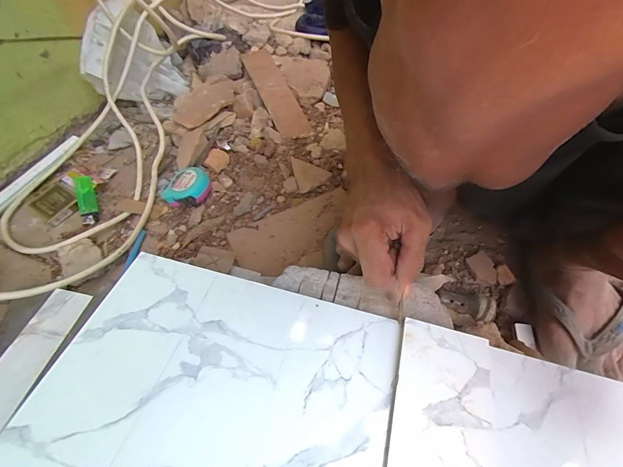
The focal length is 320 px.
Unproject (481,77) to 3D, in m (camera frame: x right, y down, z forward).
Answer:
(0.051, -0.047, 0.095)

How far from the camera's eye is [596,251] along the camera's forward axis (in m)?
0.290

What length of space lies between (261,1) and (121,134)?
1.704ft

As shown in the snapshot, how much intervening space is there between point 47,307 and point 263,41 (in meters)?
0.645

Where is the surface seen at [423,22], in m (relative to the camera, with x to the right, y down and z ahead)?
(0.033, -0.063, 0.094)

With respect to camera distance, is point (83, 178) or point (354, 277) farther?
point (83, 178)

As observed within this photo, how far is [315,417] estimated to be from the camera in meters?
0.239

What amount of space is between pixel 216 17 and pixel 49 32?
0.329 meters

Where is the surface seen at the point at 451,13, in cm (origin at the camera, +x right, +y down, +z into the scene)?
(3.9, -6.1, 8.7)

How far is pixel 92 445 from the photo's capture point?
22.7cm

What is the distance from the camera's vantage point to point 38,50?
18.66 inches

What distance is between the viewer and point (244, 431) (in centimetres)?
23.3

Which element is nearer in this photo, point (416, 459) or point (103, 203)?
point (416, 459)

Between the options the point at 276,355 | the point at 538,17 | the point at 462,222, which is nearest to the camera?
the point at 538,17

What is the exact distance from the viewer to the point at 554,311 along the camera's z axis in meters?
0.338

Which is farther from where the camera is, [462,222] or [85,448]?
[462,222]

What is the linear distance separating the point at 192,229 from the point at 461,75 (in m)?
0.435

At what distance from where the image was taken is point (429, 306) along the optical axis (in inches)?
12.01

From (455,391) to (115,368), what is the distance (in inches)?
10.73

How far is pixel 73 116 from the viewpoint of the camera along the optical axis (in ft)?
1.985

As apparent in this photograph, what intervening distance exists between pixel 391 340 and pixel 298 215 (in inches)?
10.42

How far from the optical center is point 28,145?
53.3 cm

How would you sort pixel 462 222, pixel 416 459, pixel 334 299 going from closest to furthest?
pixel 416 459, pixel 334 299, pixel 462 222
